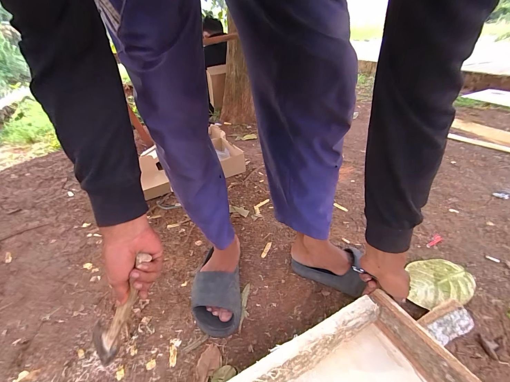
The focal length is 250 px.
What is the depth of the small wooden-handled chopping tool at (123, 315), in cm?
42.2
